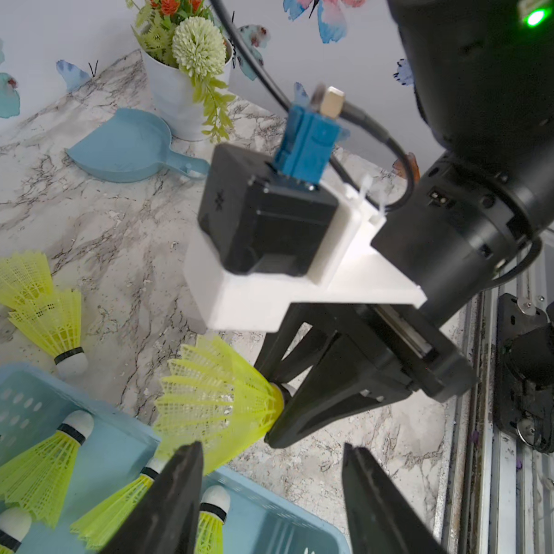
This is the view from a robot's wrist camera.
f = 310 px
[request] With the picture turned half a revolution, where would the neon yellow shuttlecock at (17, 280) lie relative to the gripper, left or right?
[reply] right
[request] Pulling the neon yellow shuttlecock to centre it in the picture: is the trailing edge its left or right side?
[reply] left
